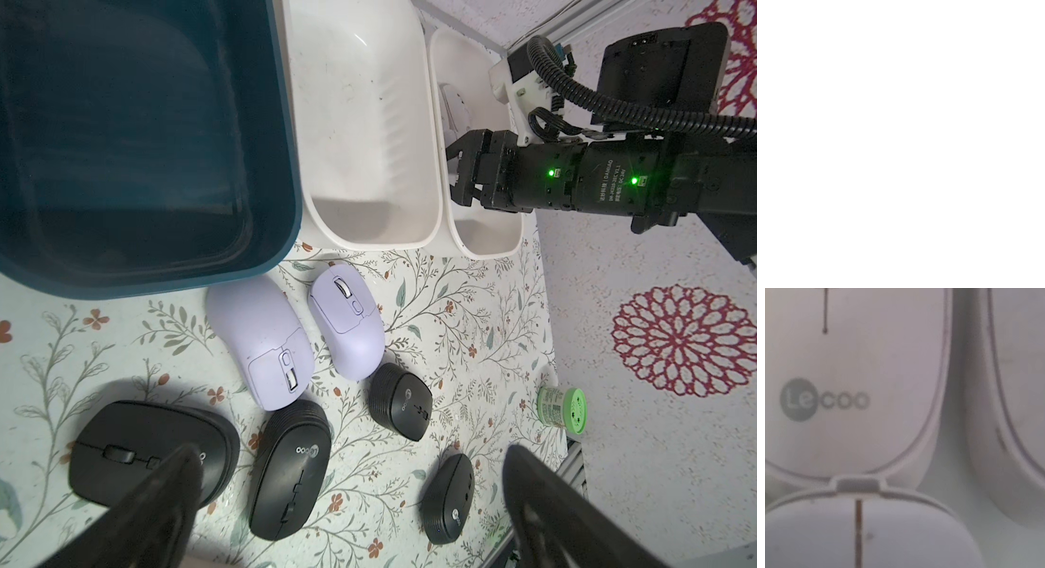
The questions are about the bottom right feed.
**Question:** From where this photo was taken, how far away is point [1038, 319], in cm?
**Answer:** 8.3 centimeters or so.

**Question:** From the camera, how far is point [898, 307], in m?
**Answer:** Point [898, 307] sits about 0.076 meters away.

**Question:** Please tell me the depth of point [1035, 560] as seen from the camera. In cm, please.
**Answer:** Its depth is about 11.4 centimeters.

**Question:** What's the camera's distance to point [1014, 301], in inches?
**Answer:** It's 3.3 inches away.

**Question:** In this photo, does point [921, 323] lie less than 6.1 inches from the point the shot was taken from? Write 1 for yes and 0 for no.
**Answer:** 1

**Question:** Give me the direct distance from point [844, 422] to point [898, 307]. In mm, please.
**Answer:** Approximately 27 millimeters.

